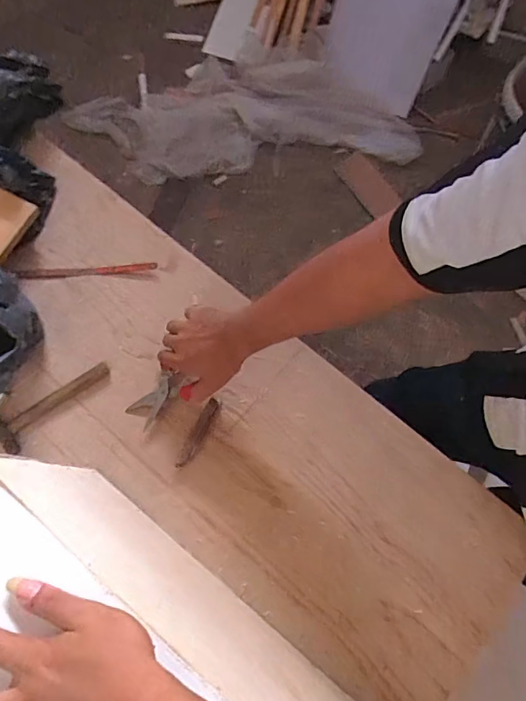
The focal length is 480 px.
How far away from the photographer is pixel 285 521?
668mm

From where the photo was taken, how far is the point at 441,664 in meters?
0.603

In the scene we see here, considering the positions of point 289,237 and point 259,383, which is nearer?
point 259,383

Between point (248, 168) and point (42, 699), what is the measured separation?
5.226 ft

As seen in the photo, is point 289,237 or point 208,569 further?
point 289,237

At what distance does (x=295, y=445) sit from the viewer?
2.282 ft

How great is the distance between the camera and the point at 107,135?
1719 millimetres

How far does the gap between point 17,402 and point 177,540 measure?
313 millimetres

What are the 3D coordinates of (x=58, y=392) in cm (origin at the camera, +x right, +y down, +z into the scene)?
(-30.6, 6.3, 72.0)

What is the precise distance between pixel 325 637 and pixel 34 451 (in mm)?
476

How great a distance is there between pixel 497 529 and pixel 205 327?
0.472 m

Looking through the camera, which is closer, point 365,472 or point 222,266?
point 365,472

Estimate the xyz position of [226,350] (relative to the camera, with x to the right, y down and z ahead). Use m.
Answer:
(-0.046, 0.000, 0.607)

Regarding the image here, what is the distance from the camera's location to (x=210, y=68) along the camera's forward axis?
1716mm

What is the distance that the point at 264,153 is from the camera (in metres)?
1.663

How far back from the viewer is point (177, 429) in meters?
0.704

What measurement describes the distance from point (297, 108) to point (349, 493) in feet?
4.618

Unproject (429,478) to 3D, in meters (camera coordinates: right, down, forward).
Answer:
(0.232, 0.179, 0.672)

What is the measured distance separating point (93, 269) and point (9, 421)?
267 millimetres

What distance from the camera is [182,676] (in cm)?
34.3

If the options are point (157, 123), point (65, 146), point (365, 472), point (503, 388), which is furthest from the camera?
point (157, 123)

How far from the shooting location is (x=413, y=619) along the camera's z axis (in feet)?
2.044

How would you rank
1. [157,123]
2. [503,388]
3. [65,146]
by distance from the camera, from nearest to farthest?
1. [503,388]
2. [65,146]
3. [157,123]
